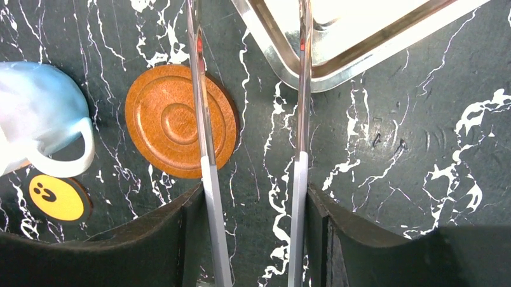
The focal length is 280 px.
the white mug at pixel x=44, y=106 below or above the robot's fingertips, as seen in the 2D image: above
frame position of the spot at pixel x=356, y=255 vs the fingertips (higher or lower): lower
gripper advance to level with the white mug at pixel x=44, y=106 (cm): 9.7
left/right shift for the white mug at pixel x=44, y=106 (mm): 180 left
